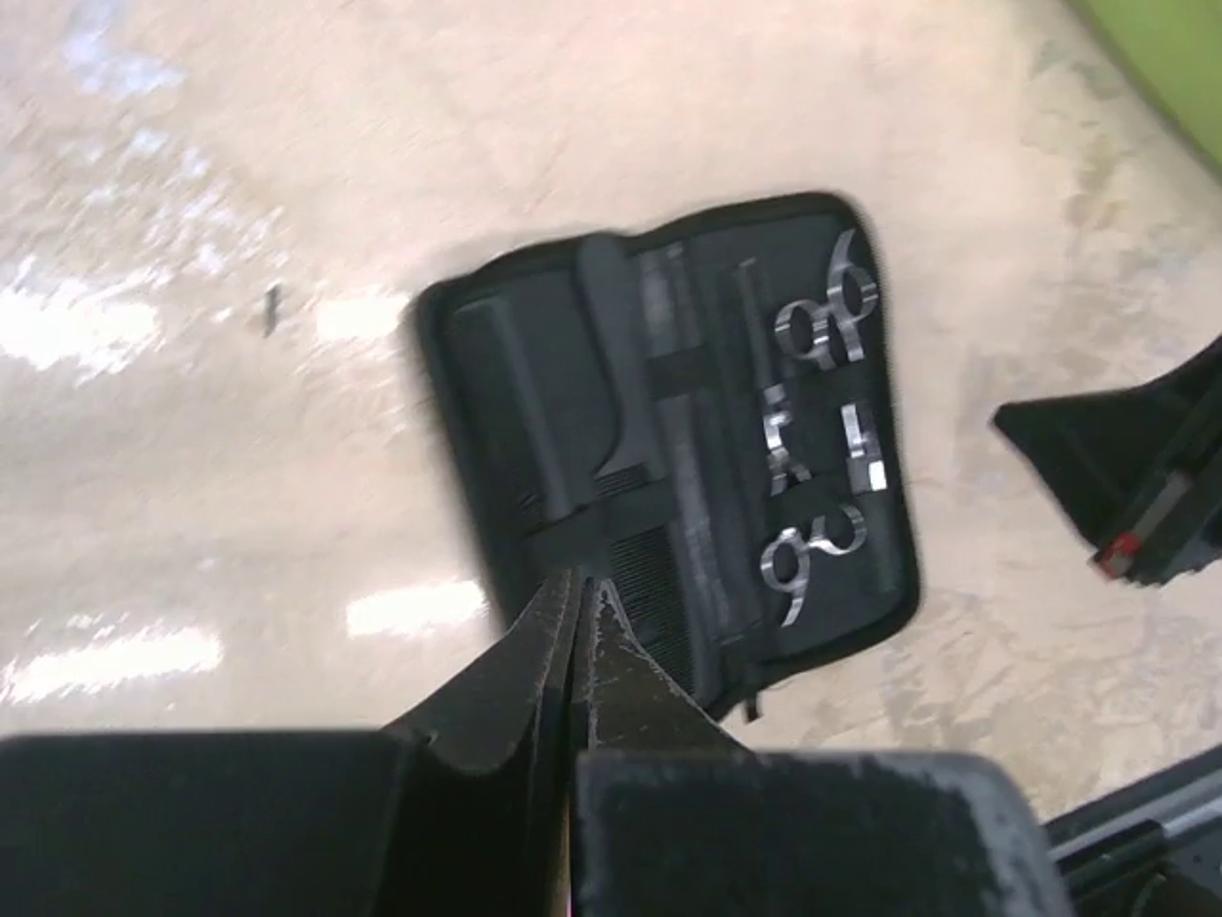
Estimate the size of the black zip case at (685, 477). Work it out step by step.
Real span ≈ 21.5 cm
Opposite edges: (636, 235), (732, 706)
Apparent span = √((732 − 636)² + (706 − 235)²) = 481 px
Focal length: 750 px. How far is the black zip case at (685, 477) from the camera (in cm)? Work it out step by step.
Distance = focal length × real span / apparent span = 750 × 21.5 / 481 = 33.5 cm
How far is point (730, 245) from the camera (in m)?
0.322
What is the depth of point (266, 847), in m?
0.030
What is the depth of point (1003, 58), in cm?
38.1
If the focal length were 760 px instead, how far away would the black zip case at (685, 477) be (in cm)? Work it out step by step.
Distance = focal length × real span / apparent span = 760 × 21.5 / 481 = 34.0 cm
